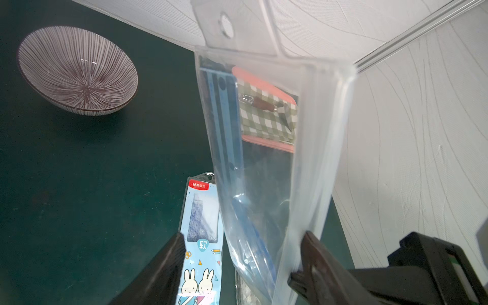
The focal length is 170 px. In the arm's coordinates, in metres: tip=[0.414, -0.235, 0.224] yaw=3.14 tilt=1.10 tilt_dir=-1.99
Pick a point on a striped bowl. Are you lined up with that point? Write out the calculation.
Striped bowl: at (76, 71)
Where the gripper would land if lowered vertically: (148, 243)
Offset right in the image ≈ -0.142 m
Offset up in the image ≈ 0.199 m
Image right, in the arm's axes = (cos(yaw), sin(yaw)) = (cos(3.14), sin(3.14)) = (-1.000, 0.002)
Image up, in the arm's axes = (-sin(yaw), cos(yaw)) = (-0.002, -1.000)
Move = offset right × image right + offset up × image up = -0.142 × (-1.000, 0.002) + 0.199 × (-0.002, -1.000) = (0.142, -0.199) m
Target = tip + move = (0.414, -0.235) + (0.142, -0.199) = (0.556, -0.434) m
Distance to move = √(0.142² + (-0.199)²) = 0.244 m
Lined up (within 0.02 m)? 0.244 ≥ 0.02, so no
